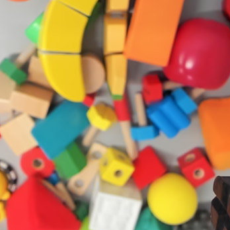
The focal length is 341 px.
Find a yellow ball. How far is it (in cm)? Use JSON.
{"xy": [172, 198], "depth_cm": 40.3}
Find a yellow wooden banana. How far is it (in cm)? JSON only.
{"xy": [71, 29], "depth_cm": 33.7}
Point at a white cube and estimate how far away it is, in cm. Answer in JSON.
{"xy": [115, 211], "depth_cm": 41.5}
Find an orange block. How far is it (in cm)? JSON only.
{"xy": [156, 16], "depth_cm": 34.1}
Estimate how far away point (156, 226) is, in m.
0.424
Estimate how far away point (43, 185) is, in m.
0.436
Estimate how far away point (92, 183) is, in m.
0.465
